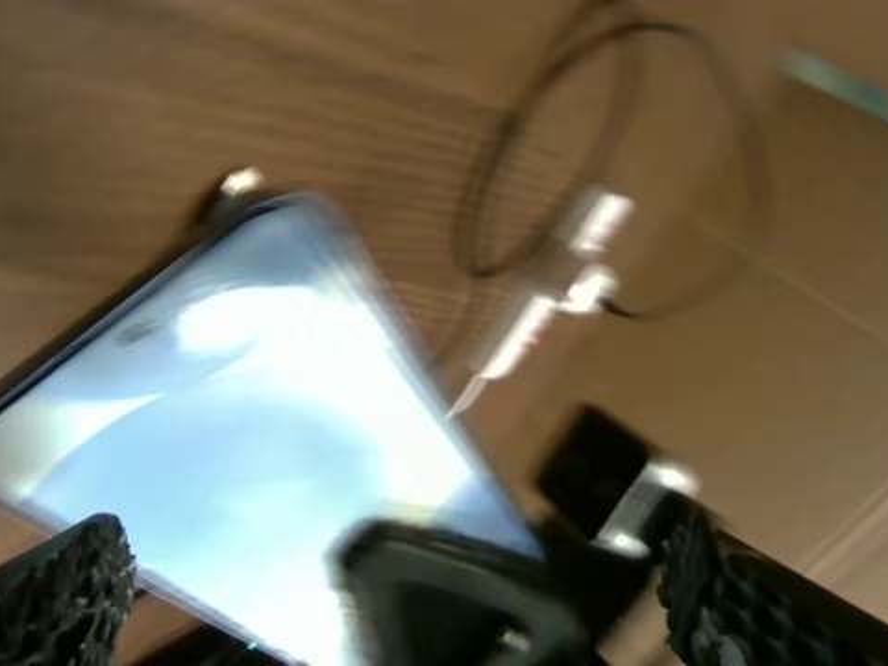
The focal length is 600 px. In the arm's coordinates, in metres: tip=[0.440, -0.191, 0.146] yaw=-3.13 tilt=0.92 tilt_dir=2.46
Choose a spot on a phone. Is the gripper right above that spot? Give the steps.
Phone: at (224, 417)
Where the gripper would land: (229, 366)
Offset right in the picture ≈ -0.006 m
Offset up in the picture ≈ -0.011 m
Picture right, in the arm's axes = (cos(yaw), sin(yaw)) = (cos(-3.13), sin(-3.13)) = (-1.000, -0.012)
Picture up, in the arm's axes = (-sin(yaw), cos(yaw)) = (0.012, -1.000)
Move = offset right * picture right + offset up * picture up = -0.006 * (-1.000, -0.012) + (-0.011) * (0.012, -1.000) = (0.006, 0.011) m
Target = tip + move = (0.440, -0.191) + (0.006, 0.011) = (0.446, -0.180) m
Length of the move = sqrt(0.006^2 + 0.011^2) = 0.013 m
Lined up (within 0.02 m)? 0.013 < 0.02, so yes
